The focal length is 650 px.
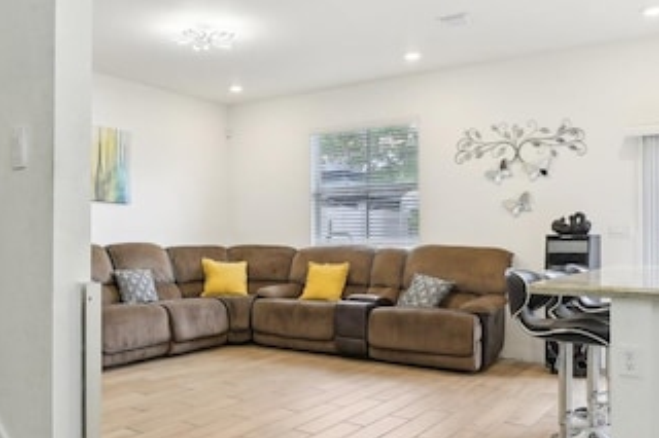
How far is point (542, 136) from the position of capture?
19.3ft

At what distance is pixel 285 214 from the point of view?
23.8 ft

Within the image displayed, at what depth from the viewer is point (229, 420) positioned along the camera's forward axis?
11.7 feet

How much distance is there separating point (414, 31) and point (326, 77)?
60.4 inches

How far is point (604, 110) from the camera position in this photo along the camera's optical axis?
5.64m

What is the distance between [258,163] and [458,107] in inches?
93.3

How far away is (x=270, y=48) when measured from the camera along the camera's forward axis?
18.0 feet

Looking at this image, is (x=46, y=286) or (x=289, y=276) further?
(x=289, y=276)

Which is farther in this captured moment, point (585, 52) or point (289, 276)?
point (289, 276)

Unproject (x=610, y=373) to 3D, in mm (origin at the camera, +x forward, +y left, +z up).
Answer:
(2468, -989, -557)

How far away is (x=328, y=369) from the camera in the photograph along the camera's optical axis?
16.8 ft

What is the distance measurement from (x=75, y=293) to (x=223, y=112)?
619cm

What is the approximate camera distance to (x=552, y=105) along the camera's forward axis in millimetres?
5853

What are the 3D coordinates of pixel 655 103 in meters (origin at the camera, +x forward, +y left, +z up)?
(5.45, -2.49, 0.89)

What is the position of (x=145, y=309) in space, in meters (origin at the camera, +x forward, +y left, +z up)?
(5.14, 1.52, -0.74)

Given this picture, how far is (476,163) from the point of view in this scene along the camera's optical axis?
6178mm

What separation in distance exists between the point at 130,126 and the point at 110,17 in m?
1.97

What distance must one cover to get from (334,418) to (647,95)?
366 centimetres

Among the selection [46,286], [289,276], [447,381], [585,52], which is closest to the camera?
[46,286]

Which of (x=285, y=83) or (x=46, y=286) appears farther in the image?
(x=285, y=83)

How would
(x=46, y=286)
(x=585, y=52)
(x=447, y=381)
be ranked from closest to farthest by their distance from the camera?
1. (x=46, y=286)
2. (x=447, y=381)
3. (x=585, y=52)

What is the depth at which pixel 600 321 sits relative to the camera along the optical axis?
111 inches

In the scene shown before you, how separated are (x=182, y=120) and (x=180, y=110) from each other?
11 centimetres
